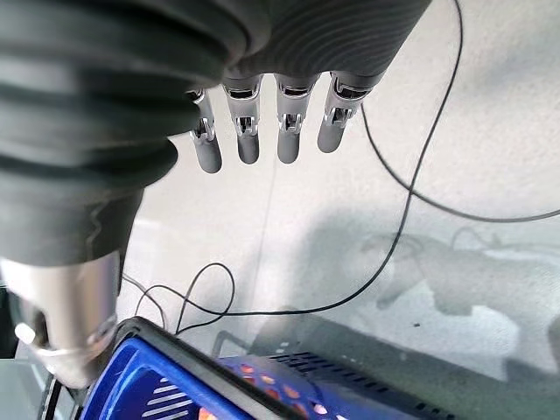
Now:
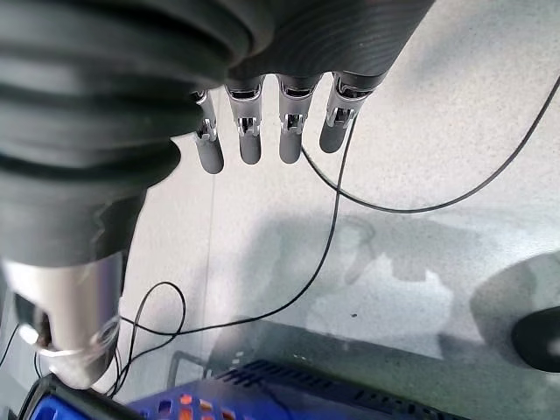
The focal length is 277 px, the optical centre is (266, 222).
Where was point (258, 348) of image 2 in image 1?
[304, 342]
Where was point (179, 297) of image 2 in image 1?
[230, 280]
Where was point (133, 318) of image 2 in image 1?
[184, 293]
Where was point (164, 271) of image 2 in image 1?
[218, 253]
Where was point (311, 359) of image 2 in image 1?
[361, 362]
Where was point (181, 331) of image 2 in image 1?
[228, 312]
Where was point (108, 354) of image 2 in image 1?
on the gripper
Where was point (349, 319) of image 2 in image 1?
[411, 328]
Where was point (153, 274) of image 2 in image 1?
[207, 255]
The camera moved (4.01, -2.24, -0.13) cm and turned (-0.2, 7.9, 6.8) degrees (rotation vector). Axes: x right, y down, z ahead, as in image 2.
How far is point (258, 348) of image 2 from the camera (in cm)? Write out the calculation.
In image 1: (304, 342)
Lens distortion: small
Corrected for the turn = (304, 342) rotated by (0.2, -7.9, -6.8) degrees = (279, 336)
Disparity in x = 279 - 258 = 21 px
Pixels from centre = 279 - 266 = 13 px
Depth = (focal length * move right - pixels from centre * move ahead) / disparity = (277 * 4.01 - 13 * (-0.13)) / 21 = (1110.77 - (-1.69)) / 21 = 1112.46 / 21 = 53.0 cm
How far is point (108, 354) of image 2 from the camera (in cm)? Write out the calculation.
In image 1: it moves with the camera, so can't triangulate
Depth by eye ≈ 8.8 cm
